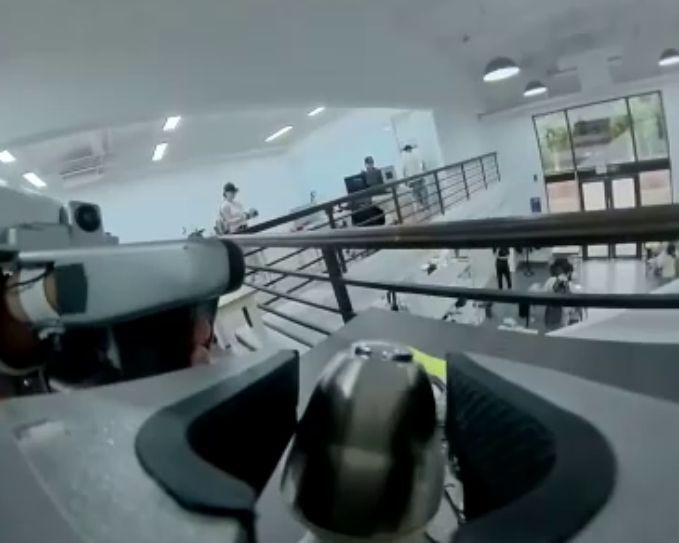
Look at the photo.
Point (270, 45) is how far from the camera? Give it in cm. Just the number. 226
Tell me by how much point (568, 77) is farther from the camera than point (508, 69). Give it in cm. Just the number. 119
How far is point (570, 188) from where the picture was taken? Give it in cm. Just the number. 581
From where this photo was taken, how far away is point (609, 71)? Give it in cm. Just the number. 323
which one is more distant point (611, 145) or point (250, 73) point (611, 145)
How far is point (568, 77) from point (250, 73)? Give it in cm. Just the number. 639
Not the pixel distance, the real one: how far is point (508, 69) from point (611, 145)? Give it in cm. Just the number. 484
